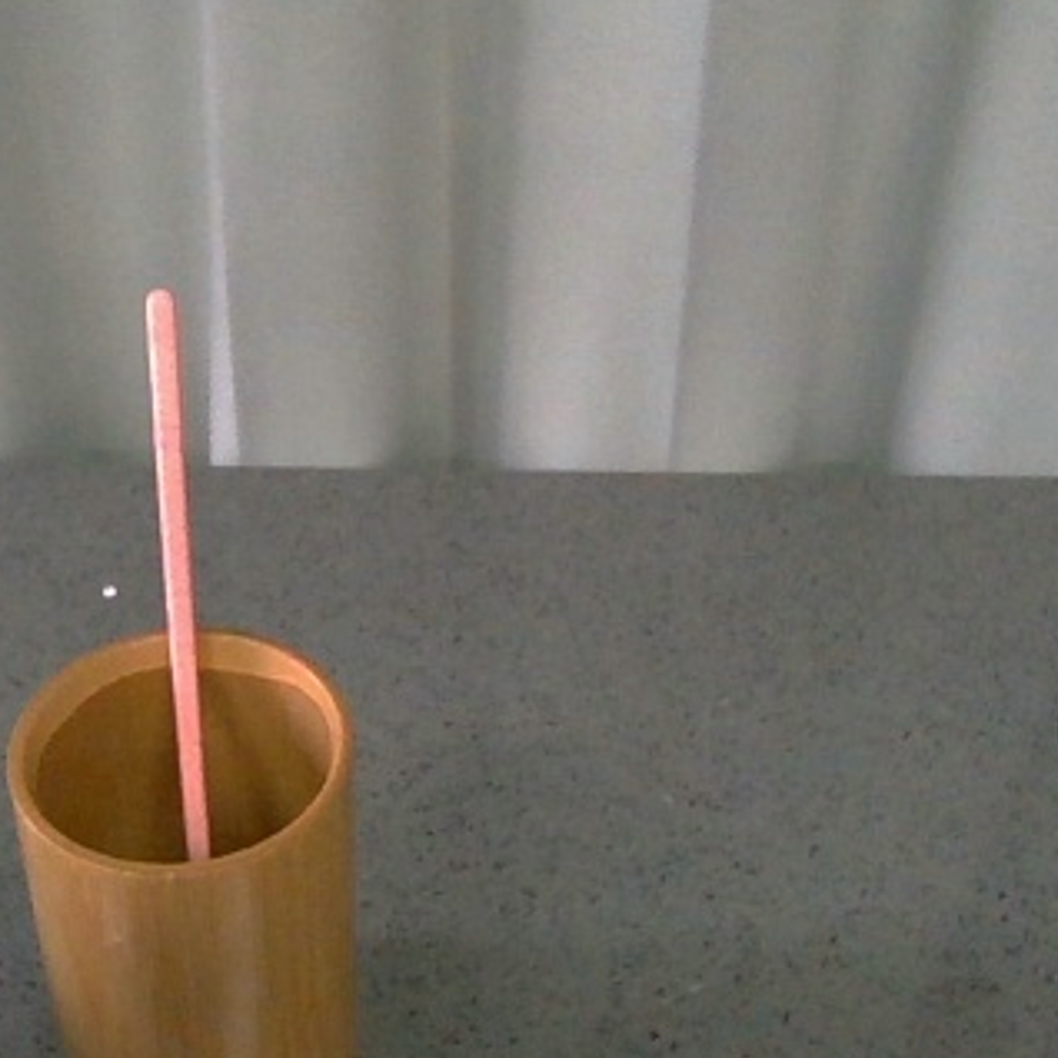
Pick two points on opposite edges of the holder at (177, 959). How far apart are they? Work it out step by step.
Actual span ≈ 7.5 cm
Edges: (30, 897), (353, 891)
Span in pixels = √((353 - 30)² + (897 - 891)²) = 323 px
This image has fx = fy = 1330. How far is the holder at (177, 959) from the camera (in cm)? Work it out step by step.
Distance from the camera = focal length · actual span / span in pixels = 1330 · 7.5 / 323 = 30.9 cm
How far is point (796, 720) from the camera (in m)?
0.497
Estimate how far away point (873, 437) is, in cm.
65.2
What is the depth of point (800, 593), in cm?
56.3
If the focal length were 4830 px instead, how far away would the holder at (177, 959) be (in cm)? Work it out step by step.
Distance from the camera = focal length · actual span / span in pixels = 4830 · 7.5 / 323 = 112.2 cm
